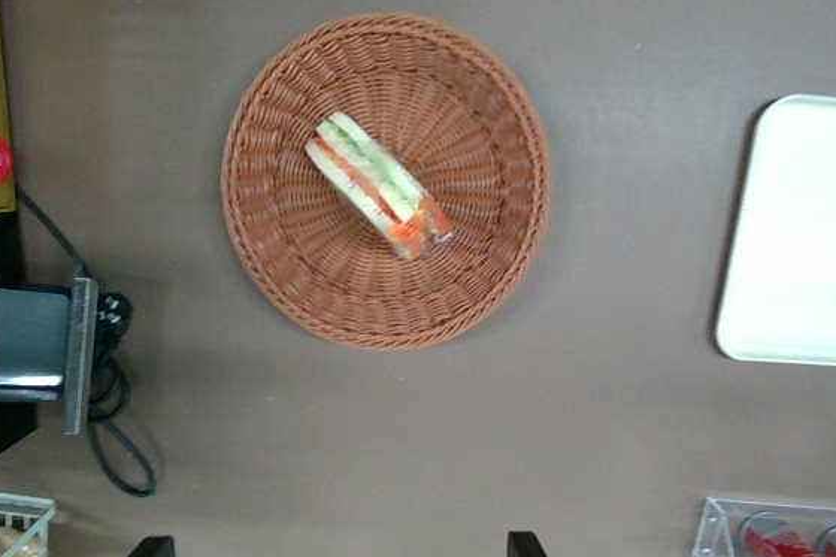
Prompt: Wider than 9.1 cm? I mean the sandwich at pixel (379, 187). (yes/no)
Response: no

Prompt: The round reddish-brown wicker basket at pixel (302, 262) — how wide is it in reality?
Response: 29.1 cm, roughly.

Prompt: Okay, the round reddish-brown wicker basket at pixel (302, 262) versus the sandwich at pixel (379, 187): which one's closer to the camera?
Response: The sandwich is closer to the camera.

